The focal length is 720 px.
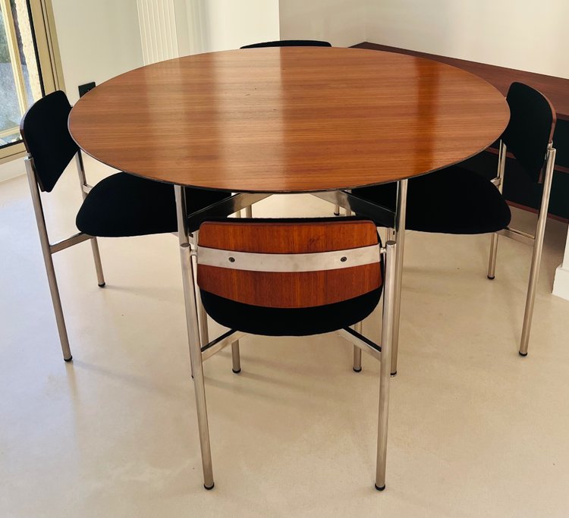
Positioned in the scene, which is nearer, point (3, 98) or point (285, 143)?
point (285, 143)

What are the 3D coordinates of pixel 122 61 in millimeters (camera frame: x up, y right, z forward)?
(1149, -940, 4207)

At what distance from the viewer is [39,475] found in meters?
1.89

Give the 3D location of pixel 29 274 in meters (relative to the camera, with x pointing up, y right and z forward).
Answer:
(-0.06, -0.99, 2.80)

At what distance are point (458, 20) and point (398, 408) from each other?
209 centimetres

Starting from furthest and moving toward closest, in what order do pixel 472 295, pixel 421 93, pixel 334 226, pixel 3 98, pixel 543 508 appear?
pixel 3 98 > pixel 472 295 > pixel 421 93 > pixel 543 508 > pixel 334 226

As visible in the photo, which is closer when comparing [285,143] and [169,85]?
[285,143]

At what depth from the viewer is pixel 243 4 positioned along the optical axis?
3.59m

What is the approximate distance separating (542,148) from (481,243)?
3.14ft

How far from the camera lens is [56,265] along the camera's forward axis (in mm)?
2863

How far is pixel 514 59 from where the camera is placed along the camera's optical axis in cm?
326

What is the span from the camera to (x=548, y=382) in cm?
218

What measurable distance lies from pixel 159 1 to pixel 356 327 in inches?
95.7

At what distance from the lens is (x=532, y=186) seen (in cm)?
277

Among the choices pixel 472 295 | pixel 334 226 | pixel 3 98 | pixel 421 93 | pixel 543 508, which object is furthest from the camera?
pixel 3 98

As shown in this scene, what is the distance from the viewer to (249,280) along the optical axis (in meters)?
1.55

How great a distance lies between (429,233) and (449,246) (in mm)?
139

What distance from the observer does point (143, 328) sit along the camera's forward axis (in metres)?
2.48

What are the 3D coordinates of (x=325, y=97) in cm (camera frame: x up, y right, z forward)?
(48, 12, 216)

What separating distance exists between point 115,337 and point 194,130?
87cm

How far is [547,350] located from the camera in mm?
2318

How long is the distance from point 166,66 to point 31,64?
5.39 feet

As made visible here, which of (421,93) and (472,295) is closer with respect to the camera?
(421,93)
